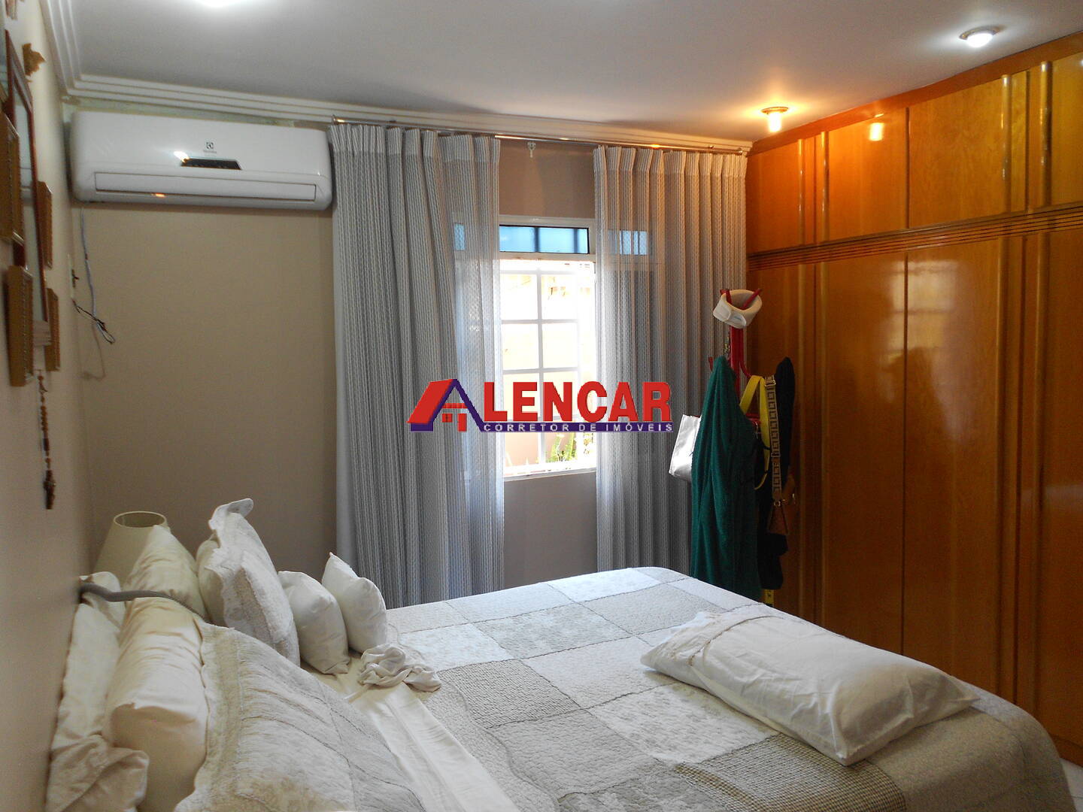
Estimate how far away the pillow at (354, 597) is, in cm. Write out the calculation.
Endpoints: (333, 554), (373, 647)
True span ≈ 32.6 cm
Apparent span = √((373 − 333)² + (647 − 554)²) = 101 px
Focal length ≈ 810 px
Depth = focal length × true span / apparent span = 810 × 32.6 / 101 = 261.4 cm
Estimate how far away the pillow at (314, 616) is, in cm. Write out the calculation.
Endpoints: (304, 573), (332, 674)
True span ≈ 31.8 cm
Apparent span = √((332 − 304)² + (674 − 573)²) = 105 px
Depth = focal length × true span / apparent span = 810 × 31.8 / 105 = 245.3 cm
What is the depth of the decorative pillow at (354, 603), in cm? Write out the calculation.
Endpoints: (332, 554), (373, 648)
True span ≈ 32.7 cm
Apparent span = √((373 − 332)² + (648 − 554)²) = 103 px
Depth = focal length × true span / apparent span = 810 × 32.7 / 103 = 257.2 cm
